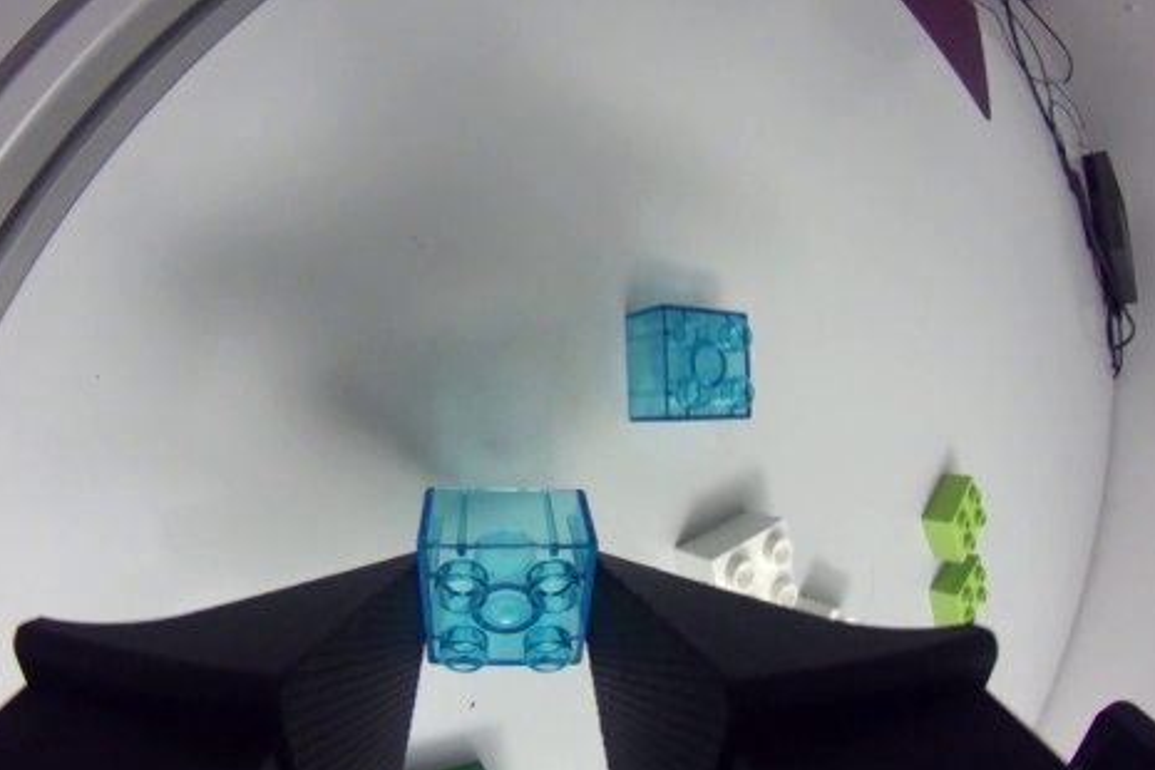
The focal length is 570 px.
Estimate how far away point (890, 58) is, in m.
0.23
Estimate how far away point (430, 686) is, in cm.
14.0
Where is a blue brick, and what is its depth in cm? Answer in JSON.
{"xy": [505, 567], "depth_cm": 9.2}
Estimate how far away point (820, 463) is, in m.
0.19
